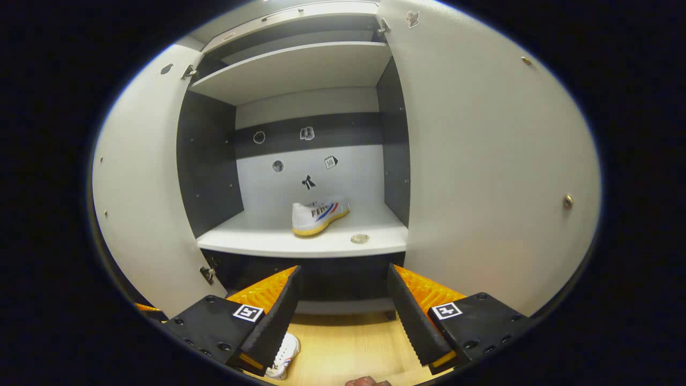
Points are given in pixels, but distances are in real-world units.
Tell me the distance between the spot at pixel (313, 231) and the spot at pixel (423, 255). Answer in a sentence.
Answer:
From the spot at pixel (313, 231) to the spot at pixel (423, 255) it is 20.5 centimeters.
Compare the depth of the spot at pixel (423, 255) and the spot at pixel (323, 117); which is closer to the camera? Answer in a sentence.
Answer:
From the camera's viewpoint, the closer of the spot at pixel (423, 255) and the spot at pixel (323, 117) is the spot at pixel (423, 255).
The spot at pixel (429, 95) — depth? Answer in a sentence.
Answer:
Relative to the camera, the spot at pixel (429, 95) sits at a depth of 16.3 centimeters.
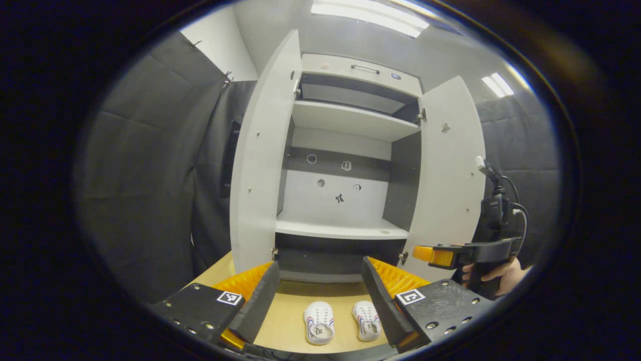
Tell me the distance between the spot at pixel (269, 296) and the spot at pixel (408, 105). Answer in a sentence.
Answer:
From the spot at pixel (269, 296) to the spot at pixel (408, 105) it is 80.8 centimeters.
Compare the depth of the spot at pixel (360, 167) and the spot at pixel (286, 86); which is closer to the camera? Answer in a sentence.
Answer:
From the camera's viewpoint, the closer of the spot at pixel (360, 167) and the spot at pixel (286, 86) is the spot at pixel (286, 86).
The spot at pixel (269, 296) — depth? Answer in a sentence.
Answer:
Relative to the camera, the spot at pixel (269, 296) sits at a depth of 9.6 centimeters.
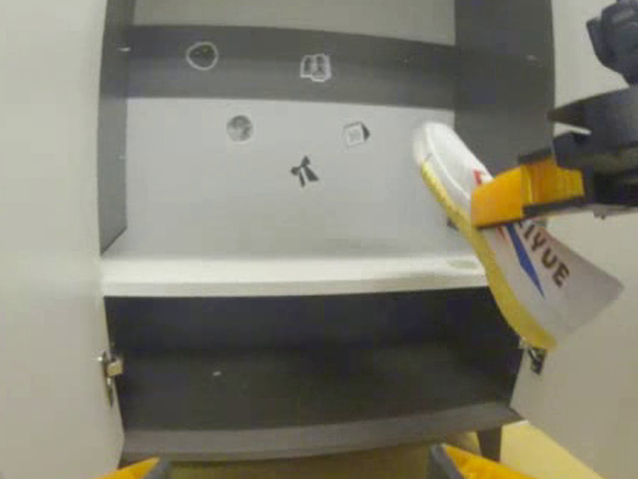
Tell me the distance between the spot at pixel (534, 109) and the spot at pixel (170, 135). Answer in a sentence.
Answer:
From the spot at pixel (534, 109) to the spot at pixel (170, 135) it is 44.5 centimeters.
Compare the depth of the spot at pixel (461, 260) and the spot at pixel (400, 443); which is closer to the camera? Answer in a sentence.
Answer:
From the camera's viewpoint, the closer of the spot at pixel (461, 260) and the spot at pixel (400, 443) is the spot at pixel (400, 443).
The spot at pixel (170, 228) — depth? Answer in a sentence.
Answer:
Relative to the camera, the spot at pixel (170, 228) sits at a depth of 62.1 centimeters.
